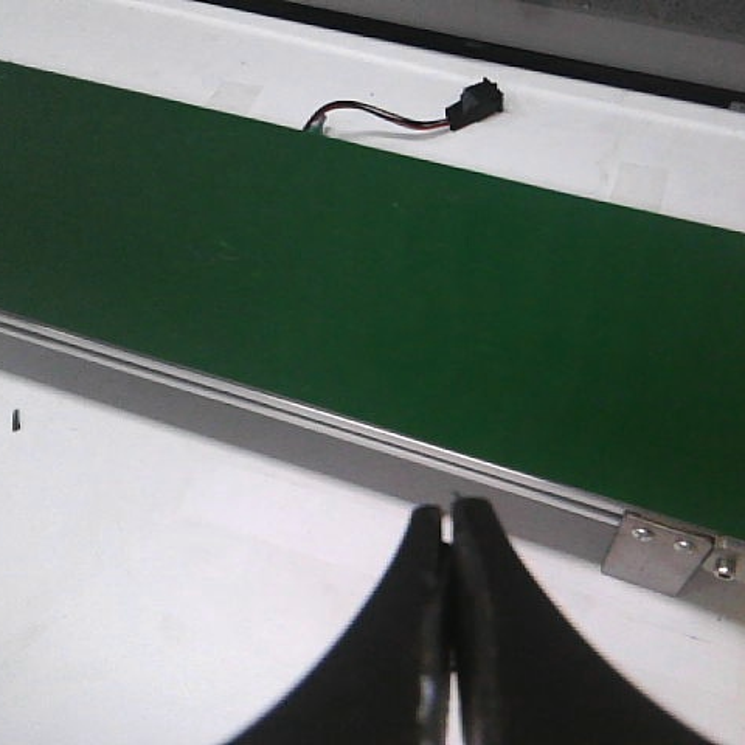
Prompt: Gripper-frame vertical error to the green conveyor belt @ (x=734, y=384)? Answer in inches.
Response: 2.0 inches down.

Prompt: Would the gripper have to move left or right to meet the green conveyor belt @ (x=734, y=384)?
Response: Right.

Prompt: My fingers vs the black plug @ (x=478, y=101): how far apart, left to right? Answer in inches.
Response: 0.6 inches to the right.

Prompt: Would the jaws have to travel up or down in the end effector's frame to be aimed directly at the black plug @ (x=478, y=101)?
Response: Up.

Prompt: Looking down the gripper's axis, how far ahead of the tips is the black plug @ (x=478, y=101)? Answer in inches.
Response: 16.8 inches.

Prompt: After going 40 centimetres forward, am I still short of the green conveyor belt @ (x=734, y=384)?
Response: No.

